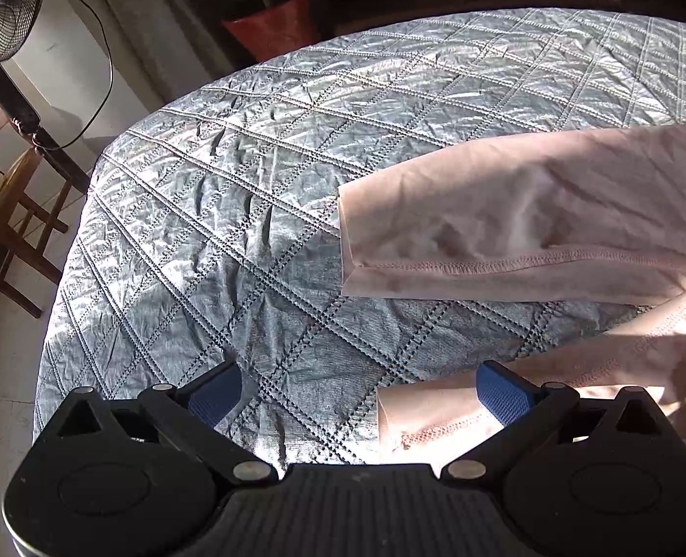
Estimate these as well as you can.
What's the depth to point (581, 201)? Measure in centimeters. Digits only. 18.6
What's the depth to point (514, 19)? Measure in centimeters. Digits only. 31.1
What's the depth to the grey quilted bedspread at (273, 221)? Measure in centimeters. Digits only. 25.3
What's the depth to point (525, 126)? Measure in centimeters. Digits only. 23.0
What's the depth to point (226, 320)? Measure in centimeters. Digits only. 22.5
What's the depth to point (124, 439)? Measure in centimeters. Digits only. 6.4
